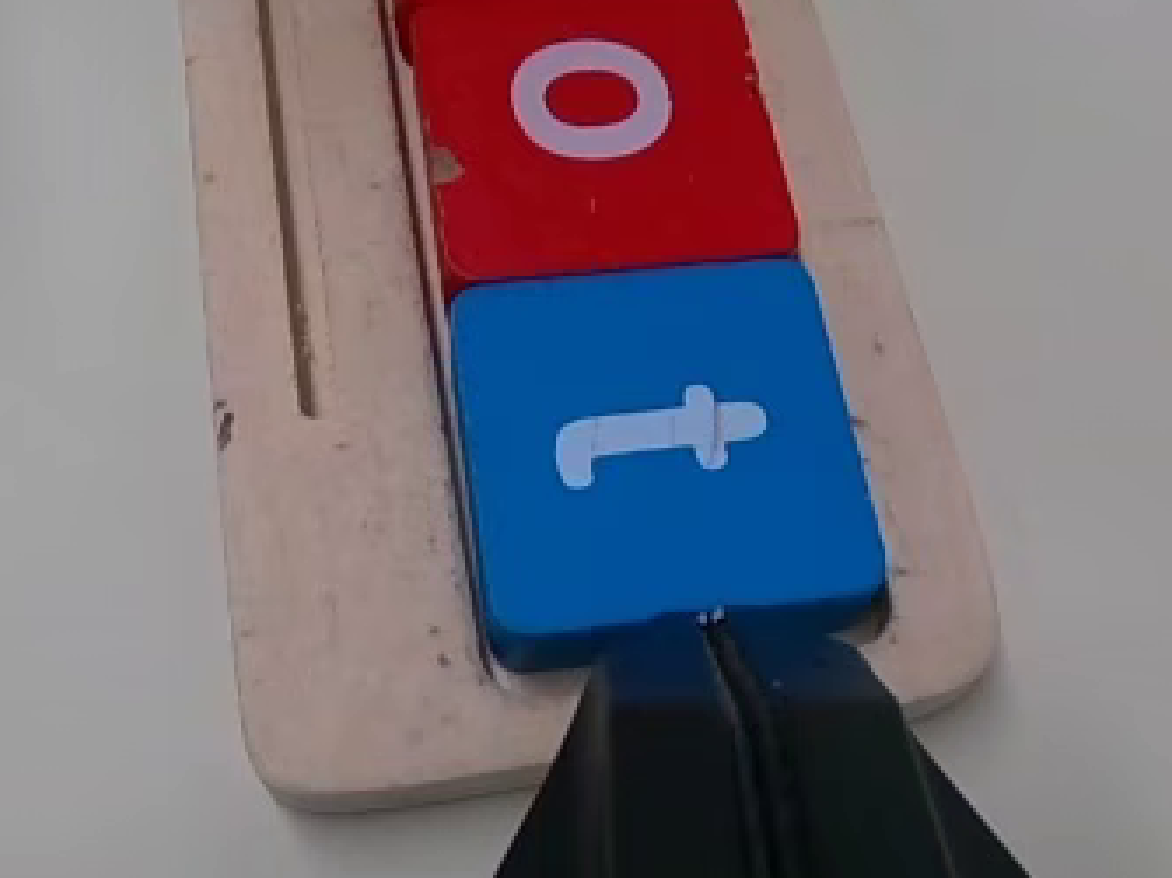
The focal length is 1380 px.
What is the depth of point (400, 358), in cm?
11.4
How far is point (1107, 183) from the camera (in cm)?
14.2
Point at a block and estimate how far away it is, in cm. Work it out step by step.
Pixel: (655, 439)
Edge pixels: (467, 484), (851, 429)
Size in pixels = sqrt((851 - 467)^2 + (484 - 429)^2) = 388 px
Physical size ≈ 3.1 cm
Distance from the camera = focal length * physical size / size in pixels = 1380 * 3.1 / 388 = 11.0 cm
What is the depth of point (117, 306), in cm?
12.3
